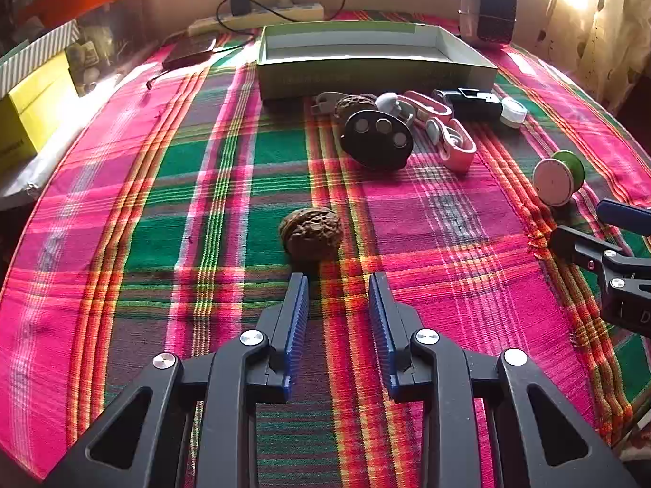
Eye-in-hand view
width of the walnut at column 309, row 232? Report lengths in centimeters.
Answer:
About 2.8 cm
Which has the larger distance to the camera, the plaid cloth at column 151, row 247 or the power strip?
Answer:
The power strip
